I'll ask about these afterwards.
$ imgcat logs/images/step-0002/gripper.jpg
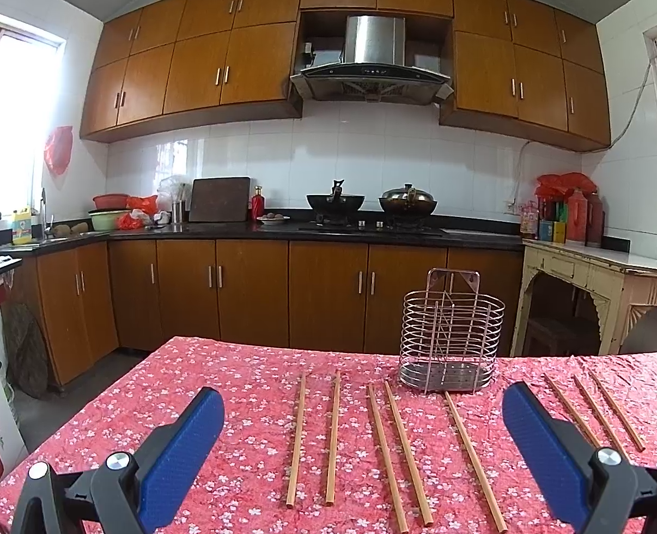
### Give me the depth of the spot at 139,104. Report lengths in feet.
5.5 feet

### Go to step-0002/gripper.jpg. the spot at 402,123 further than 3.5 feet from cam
yes

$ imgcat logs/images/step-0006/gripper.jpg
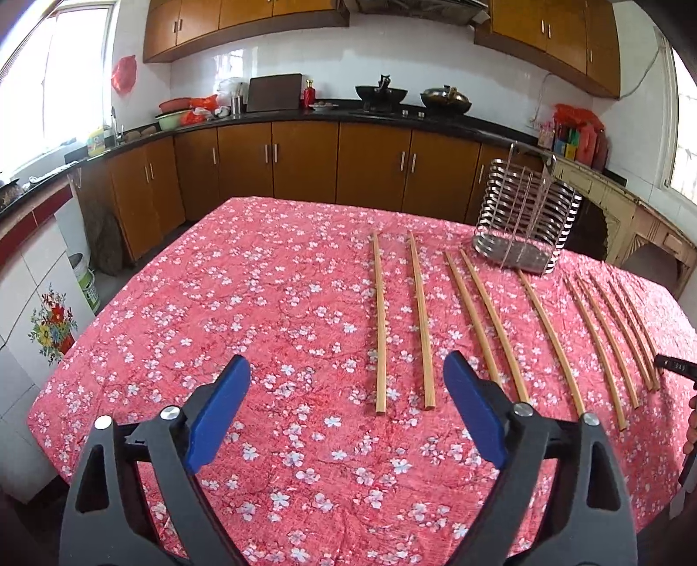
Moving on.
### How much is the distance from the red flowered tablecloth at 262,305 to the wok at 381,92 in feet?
4.6 feet

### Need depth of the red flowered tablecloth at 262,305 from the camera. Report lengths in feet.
0.8 feet

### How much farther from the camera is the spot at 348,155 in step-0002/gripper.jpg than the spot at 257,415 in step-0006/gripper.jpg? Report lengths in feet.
6.0 feet

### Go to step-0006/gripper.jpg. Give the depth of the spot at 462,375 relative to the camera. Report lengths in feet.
0.3 feet

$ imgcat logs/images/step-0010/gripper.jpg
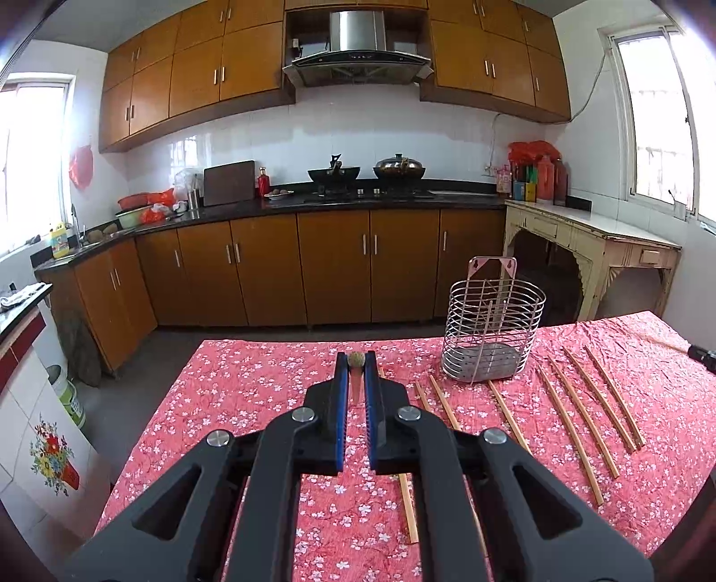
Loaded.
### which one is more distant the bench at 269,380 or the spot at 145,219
the spot at 145,219

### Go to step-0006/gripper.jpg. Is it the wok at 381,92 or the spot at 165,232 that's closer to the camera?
the wok at 381,92

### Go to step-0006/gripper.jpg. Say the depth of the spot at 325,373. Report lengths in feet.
0.6 feet

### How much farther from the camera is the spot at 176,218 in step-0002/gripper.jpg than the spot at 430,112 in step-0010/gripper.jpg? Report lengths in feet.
1.5 feet

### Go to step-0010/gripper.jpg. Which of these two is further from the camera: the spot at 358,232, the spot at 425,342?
the spot at 358,232

